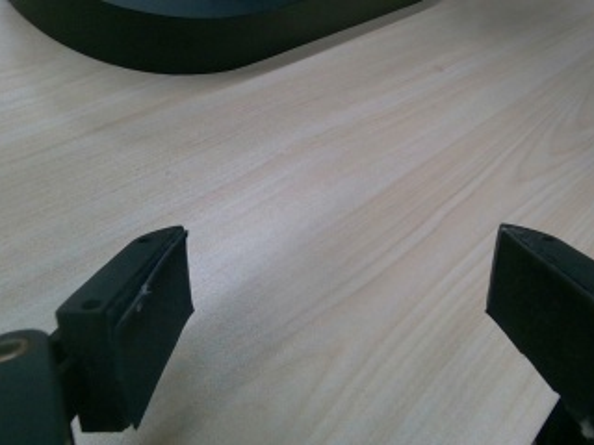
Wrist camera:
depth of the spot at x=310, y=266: 155 millimeters
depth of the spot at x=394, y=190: 185 millimeters
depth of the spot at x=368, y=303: 154 millimeters
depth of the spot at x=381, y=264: 164 millimeters
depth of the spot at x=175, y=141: 164 millimeters
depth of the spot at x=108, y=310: 63 millimeters
